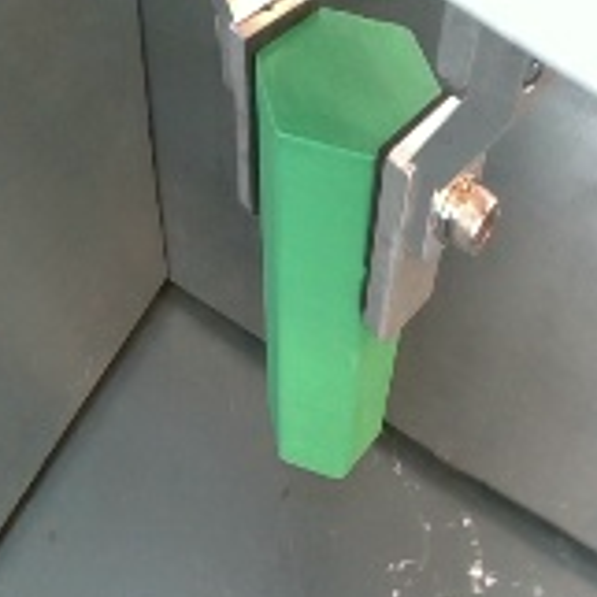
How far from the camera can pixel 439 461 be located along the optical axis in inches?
10.24

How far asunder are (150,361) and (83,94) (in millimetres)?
99

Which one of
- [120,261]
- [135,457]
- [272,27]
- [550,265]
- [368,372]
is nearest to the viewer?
[272,27]

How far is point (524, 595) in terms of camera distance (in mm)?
232

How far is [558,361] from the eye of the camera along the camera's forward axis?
0.232 m

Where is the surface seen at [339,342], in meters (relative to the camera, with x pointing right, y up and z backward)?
(0.012, -0.010, -0.165)

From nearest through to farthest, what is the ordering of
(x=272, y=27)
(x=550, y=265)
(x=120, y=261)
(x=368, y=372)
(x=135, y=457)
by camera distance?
(x=272, y=27) → (x=368, y=372) → (x=550, y=265) → (x=135, y=457) → (x=120, y=261)

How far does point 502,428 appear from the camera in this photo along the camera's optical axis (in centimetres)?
24.0

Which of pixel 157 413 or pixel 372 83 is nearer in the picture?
pixel 372 83

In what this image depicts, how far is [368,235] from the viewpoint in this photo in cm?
14.5

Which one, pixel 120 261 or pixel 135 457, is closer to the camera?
pixel 135 457

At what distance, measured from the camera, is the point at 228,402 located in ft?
0.900

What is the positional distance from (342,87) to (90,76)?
18.3cm

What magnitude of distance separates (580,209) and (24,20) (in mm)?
241

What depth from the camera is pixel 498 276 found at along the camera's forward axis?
240 mm

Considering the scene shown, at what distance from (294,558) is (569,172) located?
160mm

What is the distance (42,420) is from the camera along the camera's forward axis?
25.0 centimetres

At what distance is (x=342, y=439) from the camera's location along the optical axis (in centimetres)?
18.3

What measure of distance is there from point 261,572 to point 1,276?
0.144 metres

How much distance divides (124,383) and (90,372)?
0.058 feet

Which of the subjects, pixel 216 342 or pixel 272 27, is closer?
pixel 272 27

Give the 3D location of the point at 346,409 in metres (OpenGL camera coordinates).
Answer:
(0.015, -0.025, -0.174)

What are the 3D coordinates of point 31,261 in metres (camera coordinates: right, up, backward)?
(-0.116, 0.012, -0.252)
